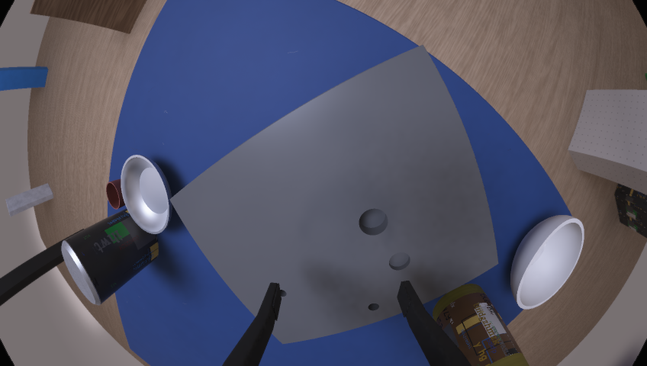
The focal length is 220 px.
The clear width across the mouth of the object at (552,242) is 10 cm.
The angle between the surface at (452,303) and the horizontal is 89°.
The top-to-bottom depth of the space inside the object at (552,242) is 4 cm.
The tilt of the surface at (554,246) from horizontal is 45°.
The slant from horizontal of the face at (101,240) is 90°.
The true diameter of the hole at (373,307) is 1 cm.
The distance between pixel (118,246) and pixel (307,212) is 20 cm.
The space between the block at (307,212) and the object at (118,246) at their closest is 9 cm.
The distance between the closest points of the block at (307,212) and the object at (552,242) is 3 cm.
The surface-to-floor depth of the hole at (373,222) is 1 cm.
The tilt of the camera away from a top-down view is 16°.
